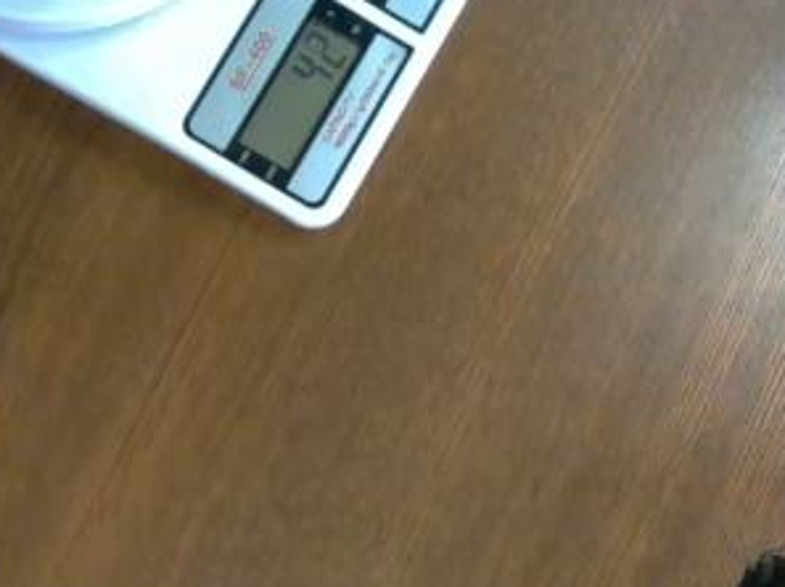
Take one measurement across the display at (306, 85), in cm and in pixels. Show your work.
Real size ≈ 5.1 cm
Edges: (263, 157), (338, 32)
Apparent size = √((338 − 263)² + (157 − 32)²) = 146 px
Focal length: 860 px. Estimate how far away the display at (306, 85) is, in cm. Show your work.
Distance from the camera = focal length × real size / apparent size = 860 × 5.1 / 146 = 30.0 cm
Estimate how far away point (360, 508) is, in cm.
30.2
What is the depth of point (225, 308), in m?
0.31
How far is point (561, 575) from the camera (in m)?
0.30
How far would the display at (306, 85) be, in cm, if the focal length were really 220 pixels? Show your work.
Distance from the camera = focal length × real size / apparent size = 220 × 5.1 / 146 = 7.7 cm
